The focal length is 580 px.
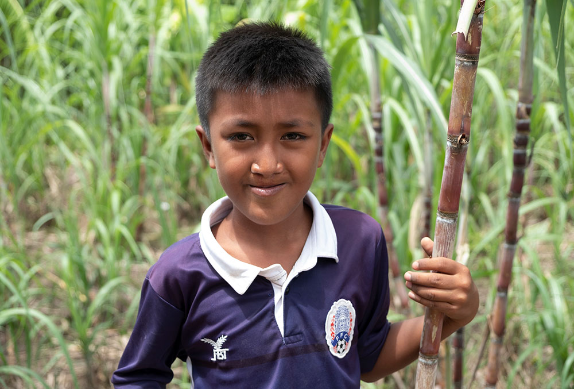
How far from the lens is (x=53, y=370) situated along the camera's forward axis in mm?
1738

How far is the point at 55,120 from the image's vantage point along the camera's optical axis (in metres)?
2.36

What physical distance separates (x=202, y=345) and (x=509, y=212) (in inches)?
24.3

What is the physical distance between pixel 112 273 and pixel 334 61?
1059mm

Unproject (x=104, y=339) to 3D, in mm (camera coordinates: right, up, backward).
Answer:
(-538, -427, -1699)

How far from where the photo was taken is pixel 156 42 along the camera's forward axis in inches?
103

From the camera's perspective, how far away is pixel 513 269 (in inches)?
62.7

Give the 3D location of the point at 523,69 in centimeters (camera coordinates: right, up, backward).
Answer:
(41, 22, -100)

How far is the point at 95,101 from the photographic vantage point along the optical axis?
2438 millimetres

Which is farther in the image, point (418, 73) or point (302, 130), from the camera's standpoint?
point (418, 73)

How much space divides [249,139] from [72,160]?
149 centimetres

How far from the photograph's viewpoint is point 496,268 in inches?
63.7

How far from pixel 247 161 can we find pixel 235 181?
0.04m

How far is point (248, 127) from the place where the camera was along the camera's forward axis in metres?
0.84

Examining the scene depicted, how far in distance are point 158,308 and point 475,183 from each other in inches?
58.6

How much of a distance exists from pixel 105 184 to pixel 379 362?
1421mm

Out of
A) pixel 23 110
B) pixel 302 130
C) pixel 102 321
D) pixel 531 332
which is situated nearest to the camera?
pixel 302 130

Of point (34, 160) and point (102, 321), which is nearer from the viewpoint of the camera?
point (102, 321)

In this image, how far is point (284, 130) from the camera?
845 millimetres

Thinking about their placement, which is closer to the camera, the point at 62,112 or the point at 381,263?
the point at 381,263

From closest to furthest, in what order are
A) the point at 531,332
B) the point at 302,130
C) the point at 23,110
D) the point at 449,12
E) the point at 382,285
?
the point at 302,130
the point at 382,285
the point at 449,12
the point at 531,332
the point at 23,110

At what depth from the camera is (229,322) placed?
89cm

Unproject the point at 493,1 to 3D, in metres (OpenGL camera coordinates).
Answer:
(0.77, 0.72, -2.15)
